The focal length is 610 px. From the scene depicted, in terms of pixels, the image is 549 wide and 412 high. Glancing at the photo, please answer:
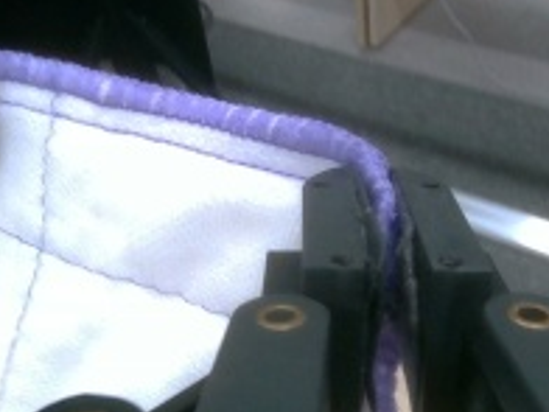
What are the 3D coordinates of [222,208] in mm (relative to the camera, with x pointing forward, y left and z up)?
(118, 10, 0)

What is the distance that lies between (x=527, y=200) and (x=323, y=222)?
4.292 feet

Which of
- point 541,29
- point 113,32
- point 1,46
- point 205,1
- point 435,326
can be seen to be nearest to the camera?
point 435,326

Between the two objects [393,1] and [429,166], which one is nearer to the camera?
[429,166]

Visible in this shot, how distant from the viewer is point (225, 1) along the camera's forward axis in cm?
207.1

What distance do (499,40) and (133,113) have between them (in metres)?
1.758

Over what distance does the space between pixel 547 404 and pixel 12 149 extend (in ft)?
0.382

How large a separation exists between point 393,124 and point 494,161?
0.895 feet

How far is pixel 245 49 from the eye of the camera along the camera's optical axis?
72.97 inches

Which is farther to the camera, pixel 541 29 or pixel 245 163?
pixel 541 29

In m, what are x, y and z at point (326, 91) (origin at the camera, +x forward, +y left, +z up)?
(1.649, -0.144, 0.315)

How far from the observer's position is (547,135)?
4.572 feet

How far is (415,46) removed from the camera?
172.2cm

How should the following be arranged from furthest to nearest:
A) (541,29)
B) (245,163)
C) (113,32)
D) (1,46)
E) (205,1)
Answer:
(205,1)
(541,29)
(113,32)
(1,46)
(245,163)

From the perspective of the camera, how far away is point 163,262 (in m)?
0.125

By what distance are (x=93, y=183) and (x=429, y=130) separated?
1428 mm

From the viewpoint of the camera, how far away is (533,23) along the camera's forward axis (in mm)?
1722

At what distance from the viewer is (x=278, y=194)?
0.372 feet

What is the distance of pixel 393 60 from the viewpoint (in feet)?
5.565

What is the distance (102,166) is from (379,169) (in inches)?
2.37

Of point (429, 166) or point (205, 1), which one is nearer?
point (429, 166)

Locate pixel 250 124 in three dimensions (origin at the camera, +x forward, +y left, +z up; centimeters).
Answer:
(11.4, 0.4, 1.5)

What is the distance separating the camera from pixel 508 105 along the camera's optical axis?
1.491 metres
